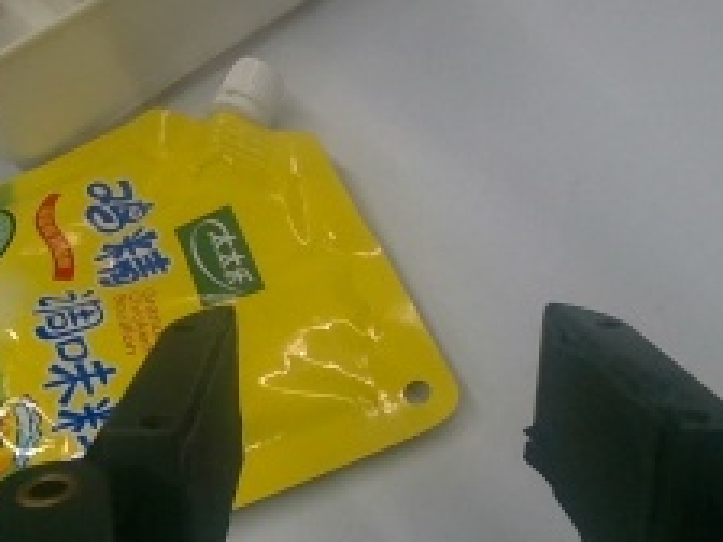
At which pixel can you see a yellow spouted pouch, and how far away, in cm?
[46,343], 19.1 cm

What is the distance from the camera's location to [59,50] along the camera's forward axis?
228mm

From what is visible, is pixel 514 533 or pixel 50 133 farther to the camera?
pixel 50 133

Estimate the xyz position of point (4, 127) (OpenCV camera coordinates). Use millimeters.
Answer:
(-123, -49, 237)

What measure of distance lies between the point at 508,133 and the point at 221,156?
94mm

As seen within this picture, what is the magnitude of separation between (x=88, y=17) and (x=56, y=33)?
1.2 centimetres

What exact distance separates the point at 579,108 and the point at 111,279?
158 mm

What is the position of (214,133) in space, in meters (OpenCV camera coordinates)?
(-0.049, -0.045, 0.233)

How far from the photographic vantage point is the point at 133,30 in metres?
0.241

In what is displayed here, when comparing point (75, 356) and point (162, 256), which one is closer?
point (75, 356)

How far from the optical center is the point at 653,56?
0.241 meters

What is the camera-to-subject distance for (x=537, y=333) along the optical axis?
0.190 m

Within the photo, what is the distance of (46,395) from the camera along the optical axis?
183mm

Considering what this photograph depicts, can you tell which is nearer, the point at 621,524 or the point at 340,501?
the point at 621,524

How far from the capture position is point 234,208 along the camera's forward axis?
219 mm

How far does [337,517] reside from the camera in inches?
6.70

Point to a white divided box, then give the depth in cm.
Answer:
(133, 30), 24.1 cm

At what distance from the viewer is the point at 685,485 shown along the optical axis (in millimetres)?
72

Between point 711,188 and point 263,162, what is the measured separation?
134mm
